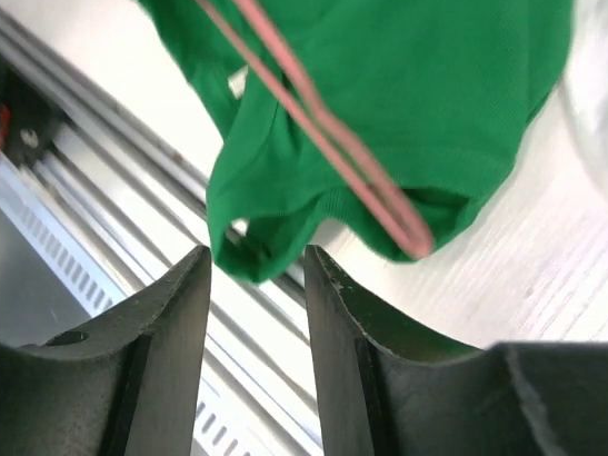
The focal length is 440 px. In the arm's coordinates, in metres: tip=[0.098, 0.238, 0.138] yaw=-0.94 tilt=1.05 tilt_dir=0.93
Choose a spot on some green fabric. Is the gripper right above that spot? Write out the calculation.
Green fabric: at (427, 28)
Spot straight below the gripper: (356, 245)
Gap right in the image ≈ 0.047 m
Gap up in the image ≈ 0.117 m
Image right, in the arm's axes = (cos(yaw), sin(yaw)) = (cos(-0.94), sin(-0.94)) = (0.590, -0.808)
Image up, in the arm's axes = (-sin(yaw), cos(yaw)) = (0.808, 0.590)
Move = gap right · image right + gap up · image up = 0.047 · (0.590, -0.808) + 0.117 · (0.808, 0.590) = (0.122, 0.031) m
New position = tip + move = (0.098, 0.238) + (0.122, 0.031) = (0.220, 0.269) m
Length of the move = √(0.122² + 0.031²) = 0.126 m
Lined up (within 0.02 m)? 0.126 ≥ 0.02, so no
